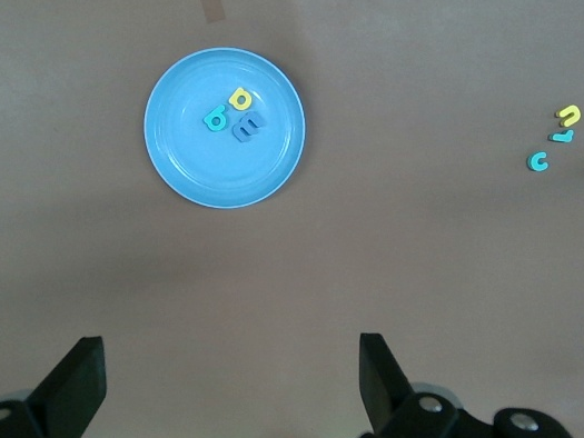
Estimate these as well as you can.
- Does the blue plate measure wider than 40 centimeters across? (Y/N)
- N
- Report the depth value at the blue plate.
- Around 55.8 centimeters.
